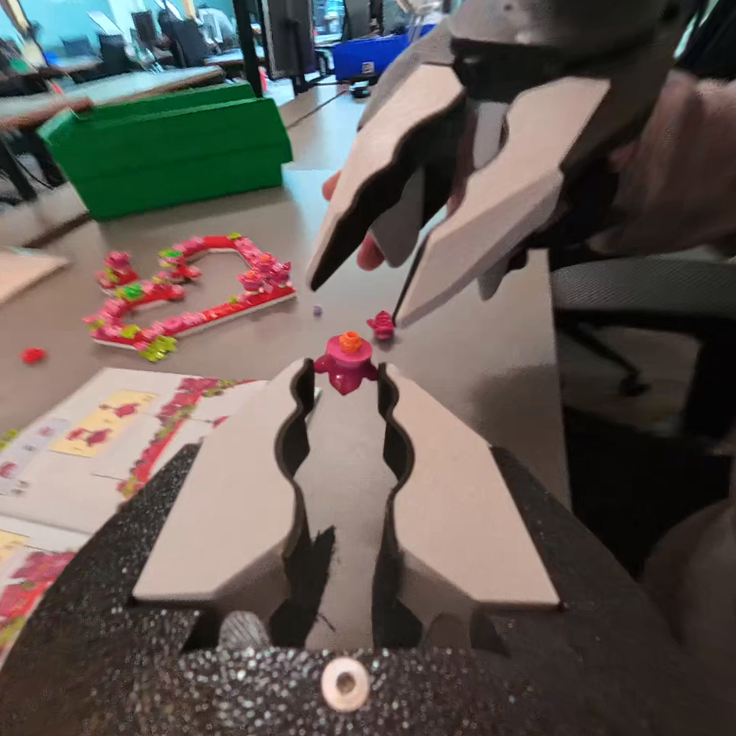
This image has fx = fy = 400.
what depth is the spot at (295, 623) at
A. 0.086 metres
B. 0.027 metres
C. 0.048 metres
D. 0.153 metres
D. 0.153 metres
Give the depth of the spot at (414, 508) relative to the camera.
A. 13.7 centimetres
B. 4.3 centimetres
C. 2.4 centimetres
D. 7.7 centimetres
D. 7.7 centimetres
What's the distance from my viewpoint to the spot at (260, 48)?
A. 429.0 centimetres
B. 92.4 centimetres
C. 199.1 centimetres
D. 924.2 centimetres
A. 429.0 centimetres
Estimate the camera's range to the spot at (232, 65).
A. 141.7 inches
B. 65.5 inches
A. 141.7 inches
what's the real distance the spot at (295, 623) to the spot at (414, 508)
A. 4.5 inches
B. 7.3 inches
A. 4.5 inches
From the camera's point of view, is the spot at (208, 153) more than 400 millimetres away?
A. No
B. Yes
B. Yes
